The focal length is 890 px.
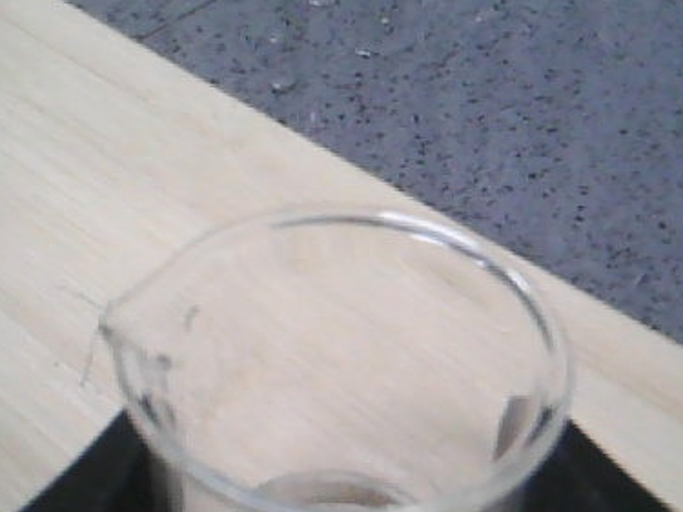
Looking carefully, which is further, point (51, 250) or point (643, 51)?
point (643, 51)

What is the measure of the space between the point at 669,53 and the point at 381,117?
100 millimetres

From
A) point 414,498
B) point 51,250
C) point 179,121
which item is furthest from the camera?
point 179,121

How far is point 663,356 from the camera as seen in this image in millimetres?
173

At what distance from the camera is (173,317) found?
17.4 centimetres

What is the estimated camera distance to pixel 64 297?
178mm

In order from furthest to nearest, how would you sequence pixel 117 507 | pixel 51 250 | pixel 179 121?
pixel 179 121 > pixel 51 250 > pixel 117 507

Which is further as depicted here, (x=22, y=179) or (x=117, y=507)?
(x=22, y=179)

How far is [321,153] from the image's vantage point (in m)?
0.21

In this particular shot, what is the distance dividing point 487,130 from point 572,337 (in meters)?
0.09

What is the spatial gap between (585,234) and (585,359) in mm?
57

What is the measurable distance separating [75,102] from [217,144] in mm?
39

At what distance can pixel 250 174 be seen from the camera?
0.20m

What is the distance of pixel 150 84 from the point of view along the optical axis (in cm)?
22.7

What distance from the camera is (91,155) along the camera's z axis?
208 mm

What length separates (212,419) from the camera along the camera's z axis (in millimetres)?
157

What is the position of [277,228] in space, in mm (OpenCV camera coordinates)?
(-14, -6, 191)

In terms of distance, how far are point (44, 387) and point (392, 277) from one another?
70 mm

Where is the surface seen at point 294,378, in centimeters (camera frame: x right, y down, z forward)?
(-0.9, 2.2, 16.2)

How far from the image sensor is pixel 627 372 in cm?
17.0

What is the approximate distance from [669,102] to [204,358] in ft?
0.55

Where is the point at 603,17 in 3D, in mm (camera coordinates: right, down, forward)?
(87, -79, 294)
